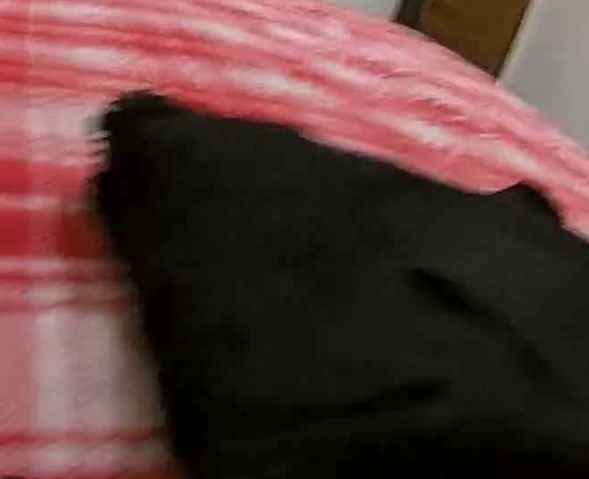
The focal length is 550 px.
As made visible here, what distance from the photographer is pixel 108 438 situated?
0.12m

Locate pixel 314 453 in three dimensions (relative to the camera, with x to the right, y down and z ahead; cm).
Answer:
(0.5, 4.6, 11.5)

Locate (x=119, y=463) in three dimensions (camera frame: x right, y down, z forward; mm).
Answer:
(-40, 52, 116)

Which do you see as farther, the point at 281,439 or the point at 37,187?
the point at 37,187

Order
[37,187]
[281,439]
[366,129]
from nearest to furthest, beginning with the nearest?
1. [281,439]
2. [37,187]
3. [366,129]

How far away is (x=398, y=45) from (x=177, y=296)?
1210 mm

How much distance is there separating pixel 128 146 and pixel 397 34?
1.44 m

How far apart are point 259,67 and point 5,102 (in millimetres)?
292

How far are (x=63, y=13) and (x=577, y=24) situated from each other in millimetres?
3073

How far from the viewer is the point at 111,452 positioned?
4.66 inches

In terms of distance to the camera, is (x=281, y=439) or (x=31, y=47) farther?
(x=31, y=47)

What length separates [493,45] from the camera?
286.6cm

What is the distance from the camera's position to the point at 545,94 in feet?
9.59

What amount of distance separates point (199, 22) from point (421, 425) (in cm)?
60.6

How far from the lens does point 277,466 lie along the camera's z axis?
0.11 meters

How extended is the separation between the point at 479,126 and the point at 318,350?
2.116 ft

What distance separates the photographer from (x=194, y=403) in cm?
12.1

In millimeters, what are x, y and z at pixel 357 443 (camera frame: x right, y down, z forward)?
(15, 45, 118)

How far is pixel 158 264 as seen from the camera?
0.512 feet

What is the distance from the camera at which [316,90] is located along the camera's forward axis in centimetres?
51.0

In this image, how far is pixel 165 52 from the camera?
45.3cm

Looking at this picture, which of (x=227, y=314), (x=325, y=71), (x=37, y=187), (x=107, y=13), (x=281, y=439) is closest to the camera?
(x=281, y=439)

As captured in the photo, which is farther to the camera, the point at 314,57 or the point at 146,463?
the point at 314,57
